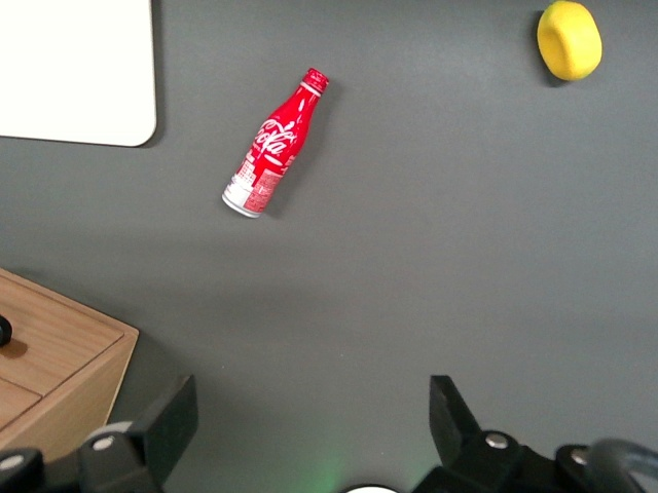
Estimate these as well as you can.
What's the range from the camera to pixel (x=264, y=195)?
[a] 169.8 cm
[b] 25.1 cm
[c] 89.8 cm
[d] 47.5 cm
d
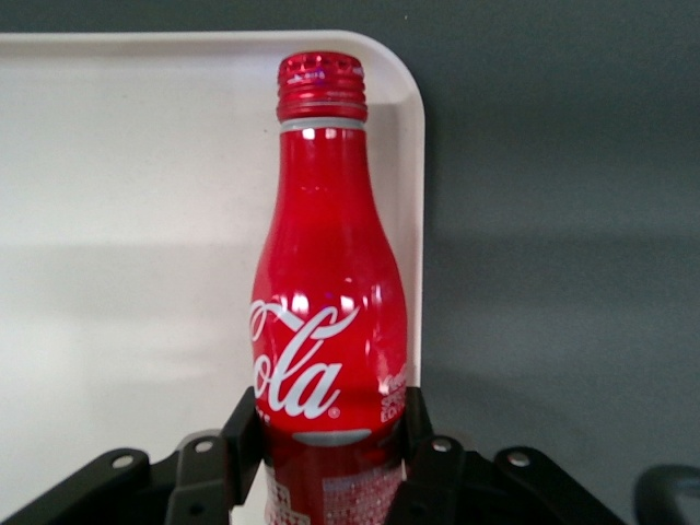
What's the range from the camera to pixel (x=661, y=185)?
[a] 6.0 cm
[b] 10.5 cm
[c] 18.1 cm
c
